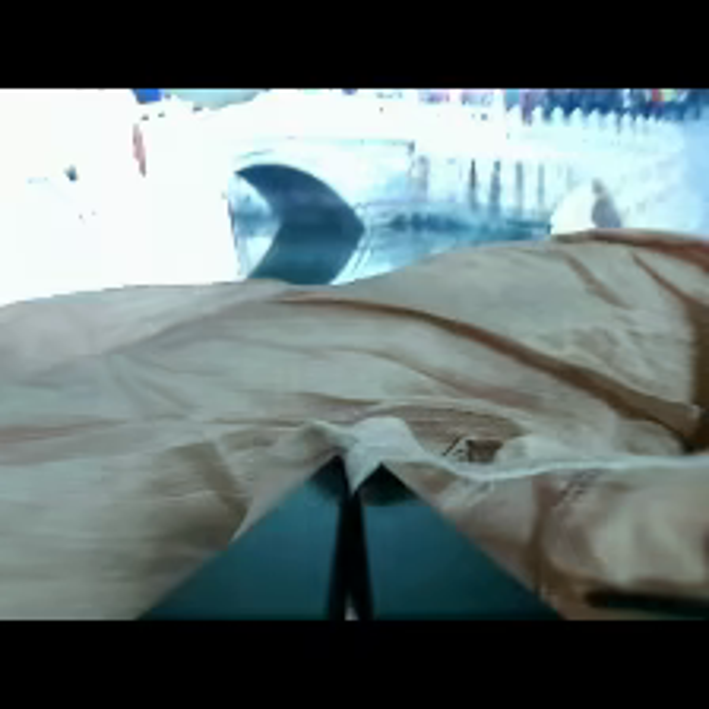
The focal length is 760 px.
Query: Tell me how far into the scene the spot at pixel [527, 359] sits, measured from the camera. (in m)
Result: 0.303 m.
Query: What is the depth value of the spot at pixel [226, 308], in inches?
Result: 11.1 in.
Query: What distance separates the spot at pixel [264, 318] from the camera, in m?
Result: 0.280 m.
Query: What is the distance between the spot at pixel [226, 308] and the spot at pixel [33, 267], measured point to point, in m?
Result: 0.069 m.
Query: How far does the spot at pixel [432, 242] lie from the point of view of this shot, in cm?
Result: 30.1 cm.
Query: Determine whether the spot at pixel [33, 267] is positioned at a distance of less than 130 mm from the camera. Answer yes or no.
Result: No.
